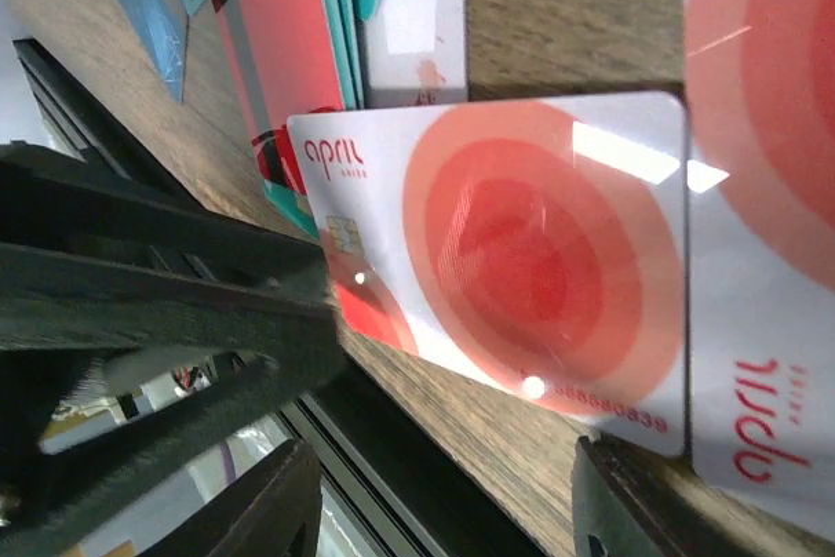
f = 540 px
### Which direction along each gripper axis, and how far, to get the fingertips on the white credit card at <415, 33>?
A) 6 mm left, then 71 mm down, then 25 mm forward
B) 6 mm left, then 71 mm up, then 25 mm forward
B) 6 mm left, then 71 mm up, then 25 mm forward

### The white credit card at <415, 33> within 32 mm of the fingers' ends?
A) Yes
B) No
B) No

